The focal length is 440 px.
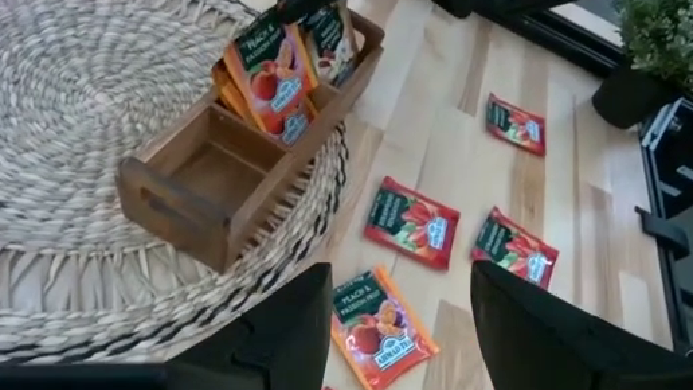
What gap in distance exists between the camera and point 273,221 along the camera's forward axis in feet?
1.070

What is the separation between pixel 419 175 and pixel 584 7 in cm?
52.4

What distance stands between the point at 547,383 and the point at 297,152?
0.253 metres

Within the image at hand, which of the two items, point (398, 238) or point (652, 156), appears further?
point (652, 156)

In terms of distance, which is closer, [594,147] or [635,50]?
[635,50]

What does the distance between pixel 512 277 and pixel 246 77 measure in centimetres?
25.2

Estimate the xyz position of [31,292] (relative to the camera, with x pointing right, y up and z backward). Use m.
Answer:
(-0.181, -0.056, -0.255)

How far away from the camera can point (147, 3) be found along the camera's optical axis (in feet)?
1.348

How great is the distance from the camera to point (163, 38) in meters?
0.392

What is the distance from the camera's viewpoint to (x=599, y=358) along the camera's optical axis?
0.058 metres

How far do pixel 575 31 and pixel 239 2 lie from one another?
0.478m

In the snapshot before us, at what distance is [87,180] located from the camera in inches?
11.84

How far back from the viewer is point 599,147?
1.697 ft

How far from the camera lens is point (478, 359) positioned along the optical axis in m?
0.317

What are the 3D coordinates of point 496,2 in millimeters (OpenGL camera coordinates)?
(206, 265, -595)

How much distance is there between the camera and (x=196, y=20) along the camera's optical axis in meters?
0.419

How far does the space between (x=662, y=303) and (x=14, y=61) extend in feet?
1.956

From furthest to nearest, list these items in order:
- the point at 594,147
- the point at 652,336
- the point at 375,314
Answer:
the point at 594,147, the point at 652,336, the point at 375,314

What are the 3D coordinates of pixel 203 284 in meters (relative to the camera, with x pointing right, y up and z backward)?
(-0.093, -0.058, -0.285)

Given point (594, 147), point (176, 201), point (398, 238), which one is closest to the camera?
point (176, 201)

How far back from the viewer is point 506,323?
8.3 centimetres

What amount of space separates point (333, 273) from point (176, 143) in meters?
0.141

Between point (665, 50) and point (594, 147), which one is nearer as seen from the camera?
point (665, 50)
